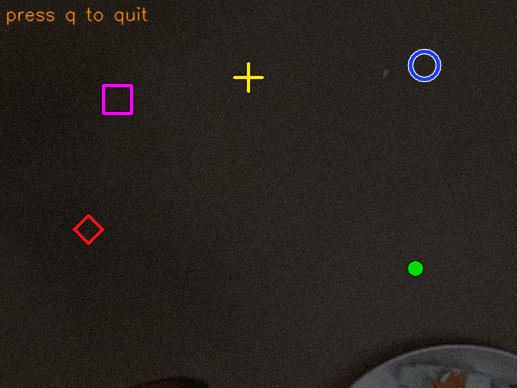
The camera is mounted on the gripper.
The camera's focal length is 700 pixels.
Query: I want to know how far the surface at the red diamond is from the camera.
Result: 436 millimeters
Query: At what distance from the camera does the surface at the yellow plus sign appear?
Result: 442 millimeters
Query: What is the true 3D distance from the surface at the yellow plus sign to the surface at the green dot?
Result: 156 millimeters
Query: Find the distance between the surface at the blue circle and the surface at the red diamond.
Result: 230 millimeters
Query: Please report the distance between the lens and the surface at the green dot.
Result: 427 millimeters
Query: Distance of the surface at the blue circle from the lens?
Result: 439 millimeters
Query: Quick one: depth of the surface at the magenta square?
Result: 443 millimeters
